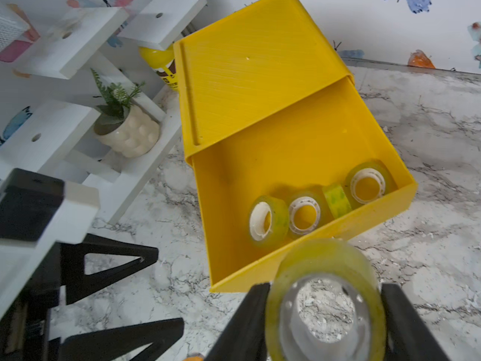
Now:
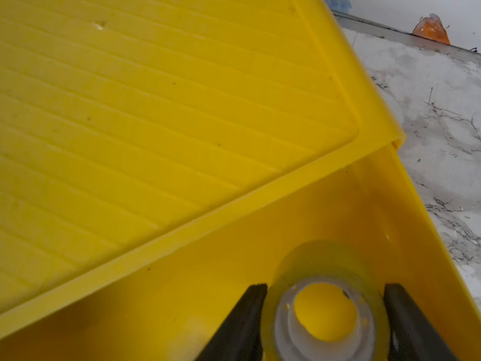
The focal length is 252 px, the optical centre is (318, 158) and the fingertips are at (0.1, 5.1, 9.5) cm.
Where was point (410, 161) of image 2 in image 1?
[406, 141]
